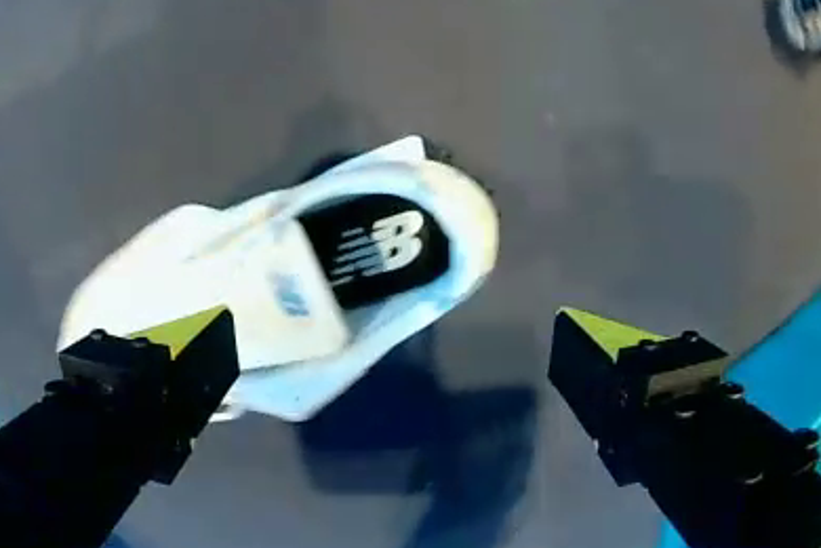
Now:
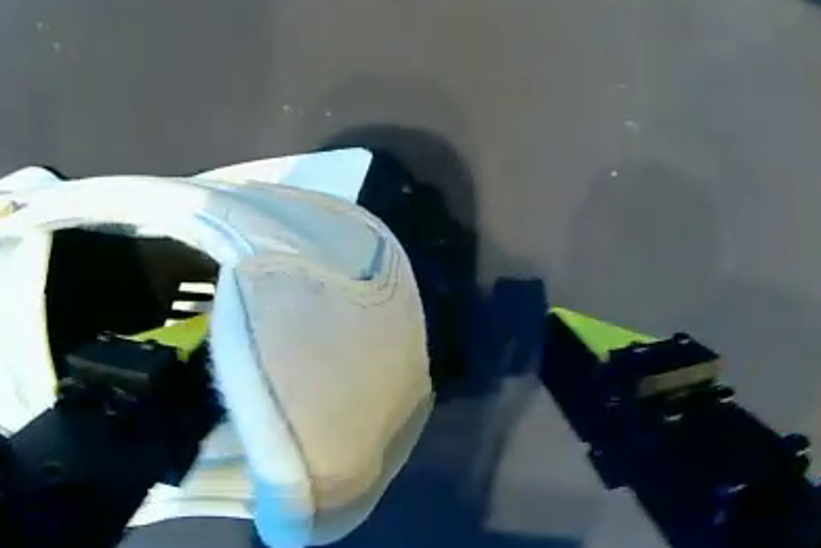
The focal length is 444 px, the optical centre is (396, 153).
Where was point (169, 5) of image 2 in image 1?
[256, 76]
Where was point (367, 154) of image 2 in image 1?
[413, 139]
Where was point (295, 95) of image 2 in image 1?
[360, 116]
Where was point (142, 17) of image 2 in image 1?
[238, 88]
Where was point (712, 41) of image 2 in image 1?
[597, 20]
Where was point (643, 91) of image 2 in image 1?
[557, 65]
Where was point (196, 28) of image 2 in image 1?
[282, 88]
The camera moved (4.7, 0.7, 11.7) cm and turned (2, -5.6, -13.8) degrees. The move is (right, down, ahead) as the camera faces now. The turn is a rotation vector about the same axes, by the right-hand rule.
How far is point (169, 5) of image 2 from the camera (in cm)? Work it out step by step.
In image 1: (256, 76)
Lens distortion: too large to triangulate
Estimated depth ≈ 16.5 cm
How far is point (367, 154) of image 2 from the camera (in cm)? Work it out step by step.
In image 1: (413, 139)
Lens distortion: small
Corrected for the turn = (413, 139) rotated by (-2, 5.6, 13.8) degrees = (457, 164)
Disparity in x = 457 - 367 = 90 px
Pixels from centre = 457 - 396 = 61 px
Depth = (focal length * move right - pixels from centre * move ahead) / disparity = (444 * 4.7 - 61 * 11.7) / 90 = (2086.8 - 713.7) / 90 = 1373.1 / 90 = 15.3 cm
